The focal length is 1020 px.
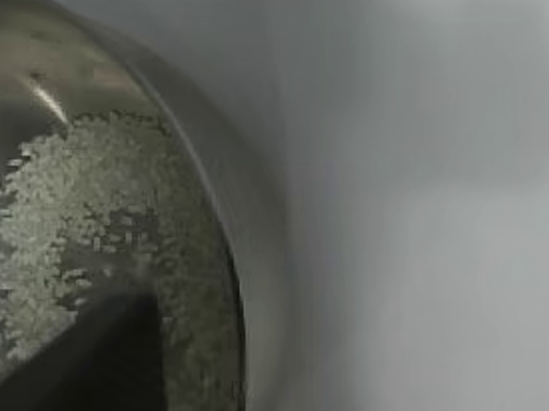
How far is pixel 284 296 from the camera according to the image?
319 millimetres

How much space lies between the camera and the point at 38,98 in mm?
355

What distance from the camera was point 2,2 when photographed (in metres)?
0.291

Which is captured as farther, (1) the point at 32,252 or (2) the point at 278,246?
(1) the point at 32,252

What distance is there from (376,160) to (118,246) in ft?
0.308

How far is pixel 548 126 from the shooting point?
0.301m

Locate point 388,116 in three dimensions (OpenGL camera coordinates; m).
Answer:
(0.036, 0.028, -0.322)

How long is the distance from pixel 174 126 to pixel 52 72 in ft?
0.356

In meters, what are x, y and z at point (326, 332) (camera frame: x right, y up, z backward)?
(0.017, -0.041, -0.336)

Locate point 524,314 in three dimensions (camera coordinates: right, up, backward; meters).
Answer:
(0.075, -0.033, -0.309)

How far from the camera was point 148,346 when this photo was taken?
12.0 centimetres

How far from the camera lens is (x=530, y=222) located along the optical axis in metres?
0.306

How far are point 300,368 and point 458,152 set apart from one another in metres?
0.087

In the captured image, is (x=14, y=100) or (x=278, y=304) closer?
(x=278, y=304)

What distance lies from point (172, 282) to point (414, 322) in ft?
0.267

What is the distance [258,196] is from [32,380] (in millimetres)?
214

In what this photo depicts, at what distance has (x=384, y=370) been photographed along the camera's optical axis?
1.078 feet

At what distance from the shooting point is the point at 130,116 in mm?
353

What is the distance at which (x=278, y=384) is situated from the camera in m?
0.319

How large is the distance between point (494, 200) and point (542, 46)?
4.9 centimetres
